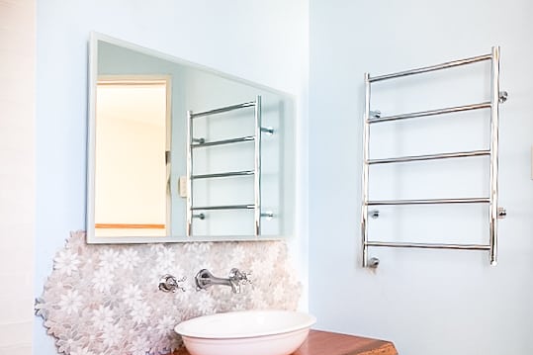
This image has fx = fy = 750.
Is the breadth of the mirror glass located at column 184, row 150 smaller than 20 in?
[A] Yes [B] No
B
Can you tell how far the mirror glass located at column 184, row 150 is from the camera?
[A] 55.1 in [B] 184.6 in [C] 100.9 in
C
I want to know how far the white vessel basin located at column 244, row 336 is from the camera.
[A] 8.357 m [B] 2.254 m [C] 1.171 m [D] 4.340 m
B
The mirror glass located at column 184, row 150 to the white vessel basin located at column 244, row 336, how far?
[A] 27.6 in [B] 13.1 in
A
